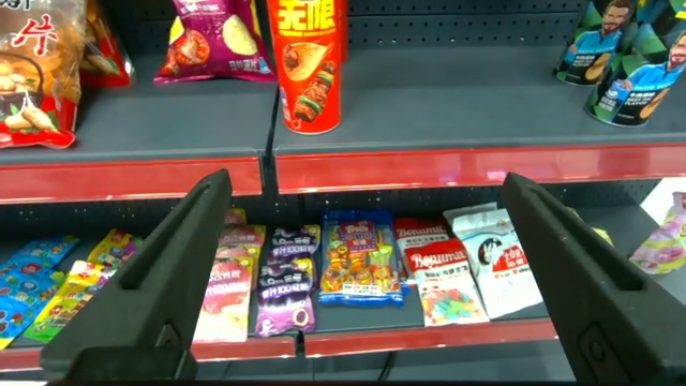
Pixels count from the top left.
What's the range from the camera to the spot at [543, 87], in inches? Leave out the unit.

18.9

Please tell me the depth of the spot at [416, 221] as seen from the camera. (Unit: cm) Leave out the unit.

81.8

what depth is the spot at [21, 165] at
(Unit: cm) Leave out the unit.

34.9

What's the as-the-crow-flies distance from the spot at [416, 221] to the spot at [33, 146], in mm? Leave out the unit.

679

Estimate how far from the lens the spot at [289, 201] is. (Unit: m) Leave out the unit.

0.789

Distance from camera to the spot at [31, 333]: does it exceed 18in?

Yes.

